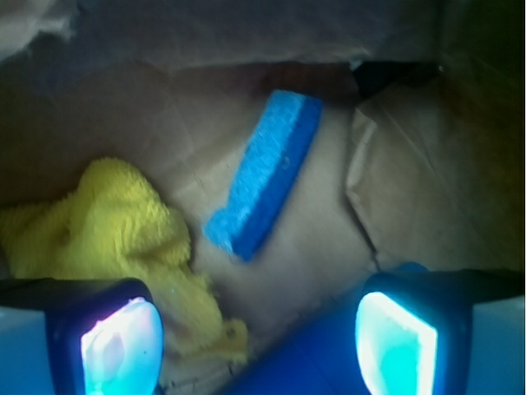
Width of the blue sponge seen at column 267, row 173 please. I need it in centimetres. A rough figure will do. 2 cm, roughly.
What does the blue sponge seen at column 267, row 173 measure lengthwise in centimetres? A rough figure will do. Somewhere around 6 cm.
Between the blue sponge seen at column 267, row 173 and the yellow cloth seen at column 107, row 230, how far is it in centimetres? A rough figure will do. 5 cm
